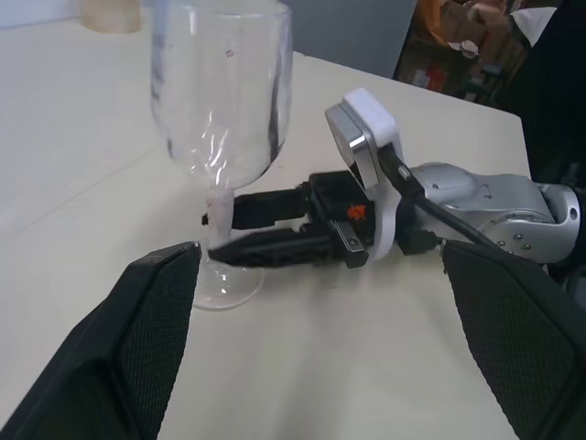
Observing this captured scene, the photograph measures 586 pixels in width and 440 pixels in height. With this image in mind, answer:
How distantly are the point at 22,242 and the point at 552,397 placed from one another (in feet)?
1.055

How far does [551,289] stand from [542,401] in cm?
2.1

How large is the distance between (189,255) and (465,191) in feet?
0.725

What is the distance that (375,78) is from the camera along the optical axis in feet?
2.264

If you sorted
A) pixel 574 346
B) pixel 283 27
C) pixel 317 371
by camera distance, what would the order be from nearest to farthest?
pixel 574 346 → pixel 283 27 → pixel 317 371

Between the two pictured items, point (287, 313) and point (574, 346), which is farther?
point (287, 313)

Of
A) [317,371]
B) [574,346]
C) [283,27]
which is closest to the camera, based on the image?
[574,346]

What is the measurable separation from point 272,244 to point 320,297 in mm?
70

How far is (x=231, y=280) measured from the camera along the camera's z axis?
0.266m

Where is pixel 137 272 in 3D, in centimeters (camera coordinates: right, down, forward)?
(-3.2, 1.1, 7.5)

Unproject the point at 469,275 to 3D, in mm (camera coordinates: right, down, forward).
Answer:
(44, 13, 89)

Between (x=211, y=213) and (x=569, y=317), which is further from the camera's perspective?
(x=211, y=213)

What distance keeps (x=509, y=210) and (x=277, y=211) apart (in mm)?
164

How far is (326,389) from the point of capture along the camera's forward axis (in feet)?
0.720

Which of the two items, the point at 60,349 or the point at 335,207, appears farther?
the point at 335,207

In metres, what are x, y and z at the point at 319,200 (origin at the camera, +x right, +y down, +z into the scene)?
(0.018, -0.015, 0.253)

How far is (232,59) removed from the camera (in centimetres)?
16.0

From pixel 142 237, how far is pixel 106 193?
0.068m

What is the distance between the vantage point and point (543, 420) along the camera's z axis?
0.212ft

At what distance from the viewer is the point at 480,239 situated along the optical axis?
20.8 cm

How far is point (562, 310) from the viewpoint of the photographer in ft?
0.209

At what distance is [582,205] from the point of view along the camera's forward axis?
0.252m

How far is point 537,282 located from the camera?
0.071 metres
